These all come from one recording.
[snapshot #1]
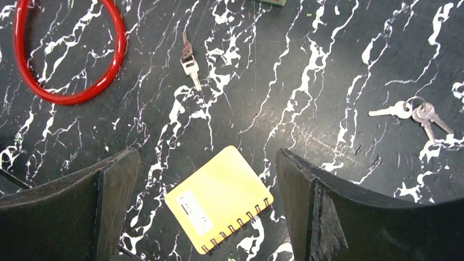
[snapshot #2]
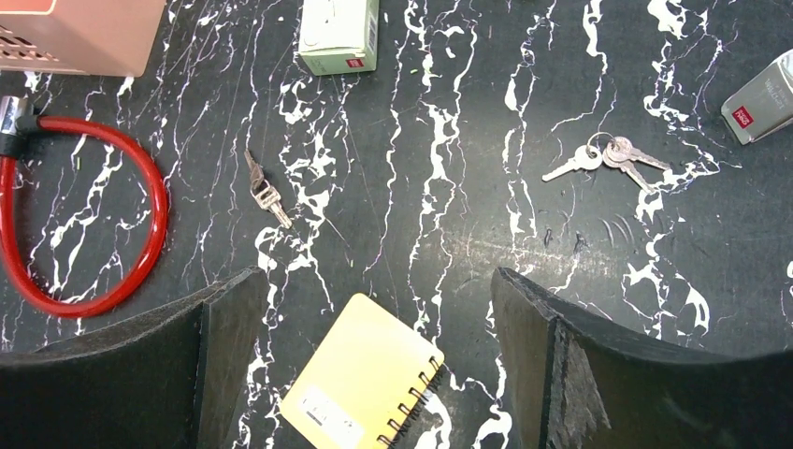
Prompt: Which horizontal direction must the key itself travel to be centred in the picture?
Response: right

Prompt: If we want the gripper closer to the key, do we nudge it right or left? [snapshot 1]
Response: right

